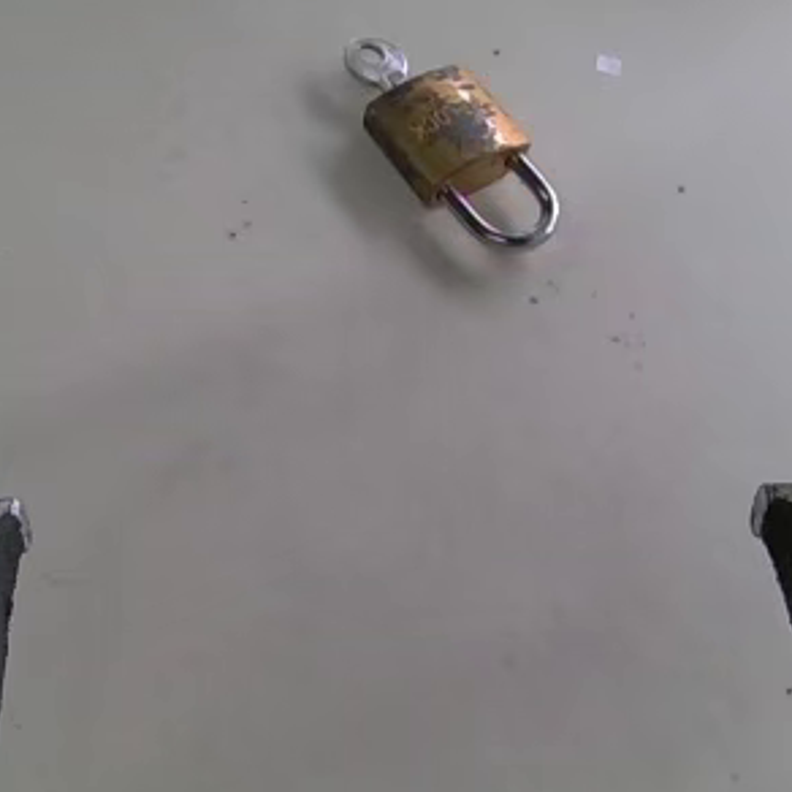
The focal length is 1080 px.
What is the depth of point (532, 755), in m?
0.14
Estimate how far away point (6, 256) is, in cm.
17.9
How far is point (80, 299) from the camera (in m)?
0.18
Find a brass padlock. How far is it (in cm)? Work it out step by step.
Location: (435, 123)
Edge pixels: (405, 181), (496, 100)
Apparent size = √((496 - 405)² + (181 - 100)²) = 122 px
True size ≈ 2.4 cm
Distance = focal length × true size / apparent size = 1080 × 2.4 / 122 = 21.2 cm
